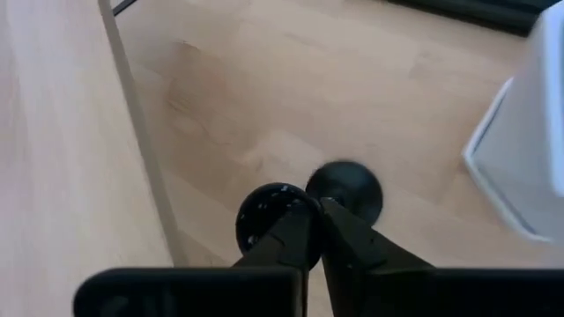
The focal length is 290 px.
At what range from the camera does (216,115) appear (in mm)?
311

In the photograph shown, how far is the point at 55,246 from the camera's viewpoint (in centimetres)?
14.5

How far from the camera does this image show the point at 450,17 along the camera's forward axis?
0.855ft

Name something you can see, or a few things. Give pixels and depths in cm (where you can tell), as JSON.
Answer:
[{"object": "black holder", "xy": [268, 216], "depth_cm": 10.1}, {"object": "white pot", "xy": [529, 140]}]

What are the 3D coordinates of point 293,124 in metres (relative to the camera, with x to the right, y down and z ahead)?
(0.009, -0.036, 0.284)

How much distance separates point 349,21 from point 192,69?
0.597ft

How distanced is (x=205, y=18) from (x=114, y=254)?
0.971 ft

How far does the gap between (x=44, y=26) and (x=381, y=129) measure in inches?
10.35

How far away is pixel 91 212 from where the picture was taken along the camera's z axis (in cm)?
14.5

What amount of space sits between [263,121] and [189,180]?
101 mm

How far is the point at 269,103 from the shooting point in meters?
0.296

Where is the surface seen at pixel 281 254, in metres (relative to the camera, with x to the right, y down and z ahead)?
(0.000, 0.021, 0.063)

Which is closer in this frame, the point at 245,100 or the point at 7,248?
the point at 7,248

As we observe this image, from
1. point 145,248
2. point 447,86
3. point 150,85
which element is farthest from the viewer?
point 150,85

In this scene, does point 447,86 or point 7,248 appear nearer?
point 7,248

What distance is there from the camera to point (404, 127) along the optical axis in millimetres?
256

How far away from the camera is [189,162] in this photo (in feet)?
1.015

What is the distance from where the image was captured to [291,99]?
29.0 cm
